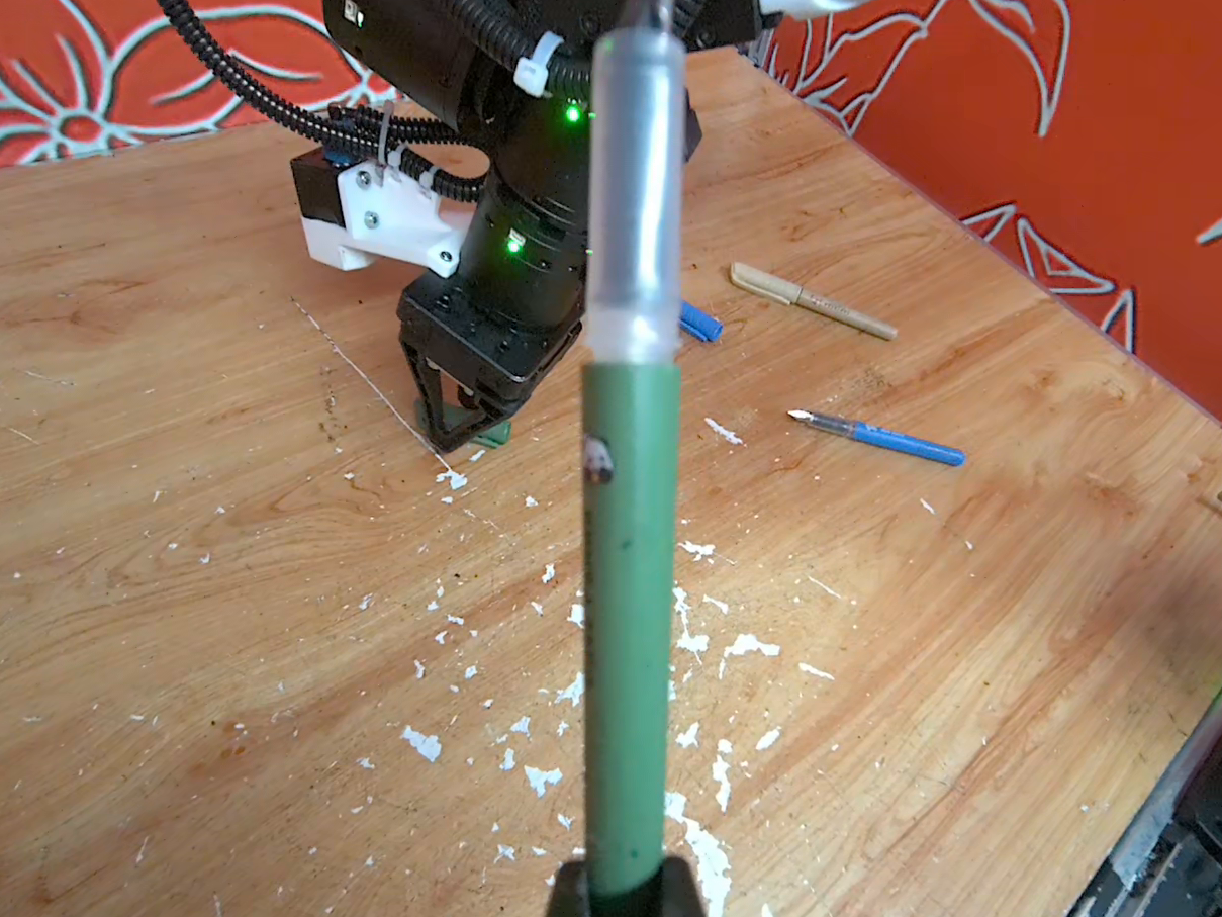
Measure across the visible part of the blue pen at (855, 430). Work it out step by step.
Real size ≈ 12.3 cm
Edge pixels: (788, 412), (964, 460)
Size in pixels = √((964 - 788)² + (460 - 412)²) = 182 px
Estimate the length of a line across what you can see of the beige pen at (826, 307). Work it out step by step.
Real size ≈ 13.8 cm
Edge pixels: (729, 271), (897, 334)
Size in pixels = √((897 - 729)² + (334 - 271)²) = 179 px
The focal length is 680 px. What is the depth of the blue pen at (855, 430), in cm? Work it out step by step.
Distance from the camera = focal length · real size / size in pixels = 680 · 12.3 / 182 = 46.0 cm
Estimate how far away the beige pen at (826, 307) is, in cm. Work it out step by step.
Distance from the camera = focal length · real size / size in pixels = 680 · 13.8 / 179 = 52.4 cm
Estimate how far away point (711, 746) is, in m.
0.333
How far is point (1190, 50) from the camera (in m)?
0.542
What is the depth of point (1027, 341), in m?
0.566
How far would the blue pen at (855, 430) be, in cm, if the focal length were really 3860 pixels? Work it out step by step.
Distance from the camera = focal length · real size / size in pixels = 3860 · 12.3 / 182 = 260.9 cm
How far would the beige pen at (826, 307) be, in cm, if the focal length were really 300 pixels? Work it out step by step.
Distance from the camera = focal length · real size / size in pixels = 300 · 13.8 / 179 = 23.1 cm
